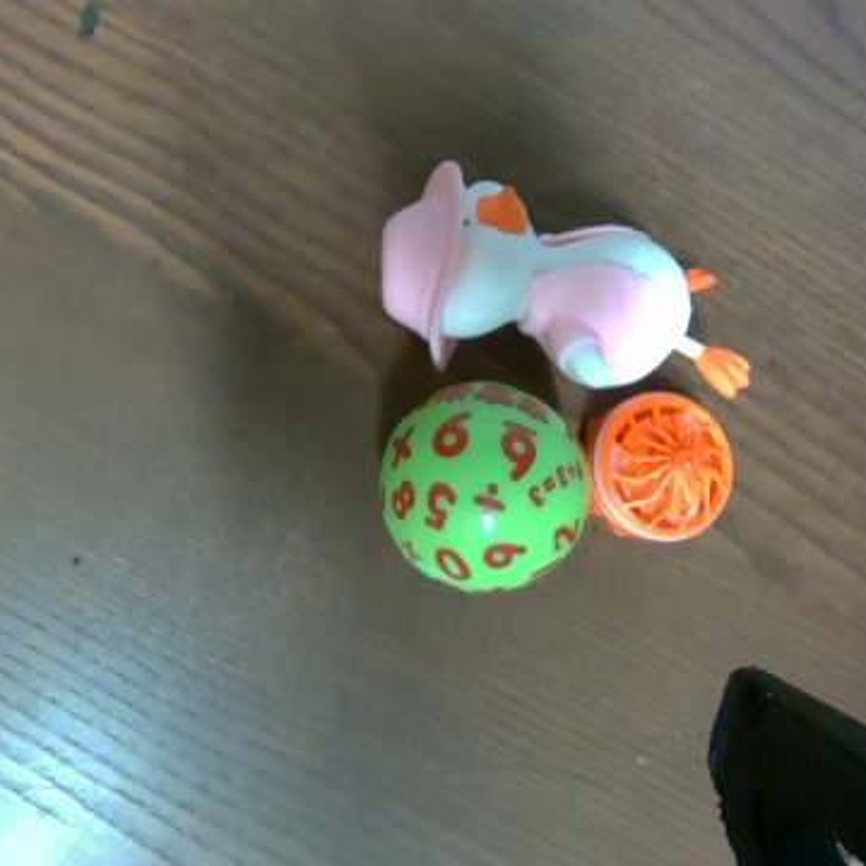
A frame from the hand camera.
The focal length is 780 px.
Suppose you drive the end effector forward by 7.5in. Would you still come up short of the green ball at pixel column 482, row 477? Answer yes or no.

no

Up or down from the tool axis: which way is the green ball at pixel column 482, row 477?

It's down in the gripper's frame.

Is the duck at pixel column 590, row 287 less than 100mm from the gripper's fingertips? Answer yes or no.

no

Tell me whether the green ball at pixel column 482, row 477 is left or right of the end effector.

I'm going with right.

